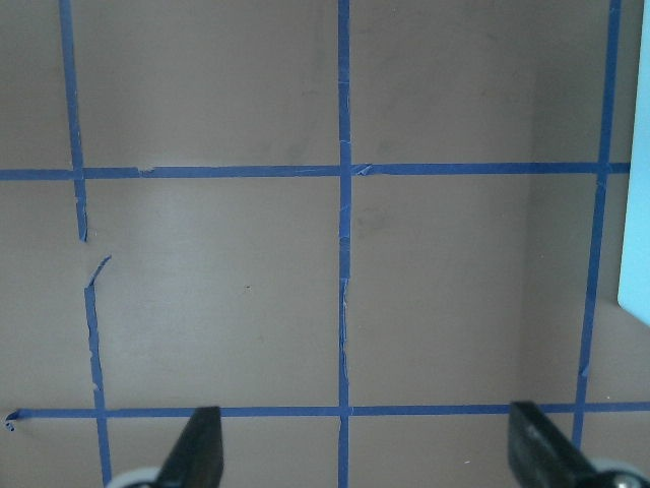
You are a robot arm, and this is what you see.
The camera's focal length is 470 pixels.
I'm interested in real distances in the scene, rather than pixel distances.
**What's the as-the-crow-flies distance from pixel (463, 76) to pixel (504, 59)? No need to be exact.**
About 4 centimeters apart.

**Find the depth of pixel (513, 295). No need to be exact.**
46 centimeters or so.

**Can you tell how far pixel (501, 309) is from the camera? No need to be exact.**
Depth: 46 centimeters.

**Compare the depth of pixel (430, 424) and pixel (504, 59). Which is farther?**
Pixel (430, 424) is further away.

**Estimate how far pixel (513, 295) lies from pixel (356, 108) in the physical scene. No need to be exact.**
I'd say 23 centimeters.

